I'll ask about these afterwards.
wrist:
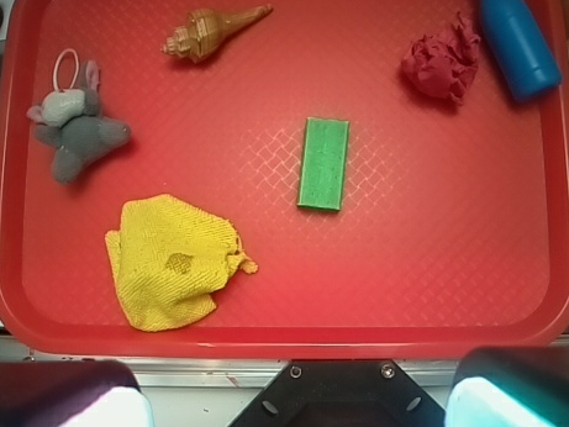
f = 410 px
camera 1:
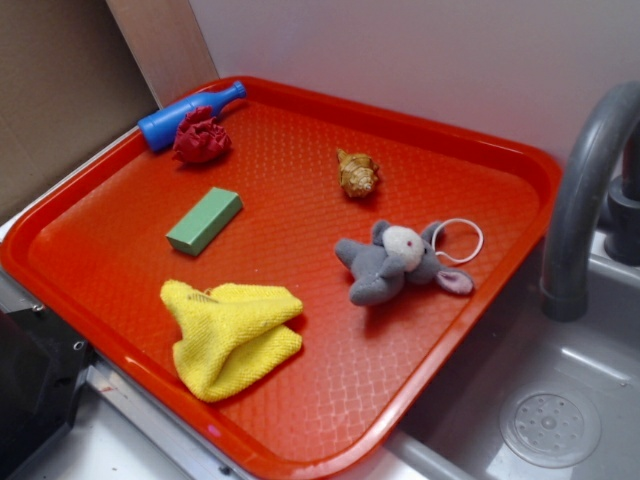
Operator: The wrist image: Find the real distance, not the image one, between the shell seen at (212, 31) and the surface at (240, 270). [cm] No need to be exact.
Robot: 17 cm
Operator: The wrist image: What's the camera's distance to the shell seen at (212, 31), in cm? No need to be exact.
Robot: 29 cm
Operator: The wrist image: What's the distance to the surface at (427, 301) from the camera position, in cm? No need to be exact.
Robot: 28 cm
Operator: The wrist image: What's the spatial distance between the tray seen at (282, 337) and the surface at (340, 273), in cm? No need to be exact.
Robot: 6 cm
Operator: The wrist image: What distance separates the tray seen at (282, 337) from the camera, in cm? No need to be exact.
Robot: 27 cm
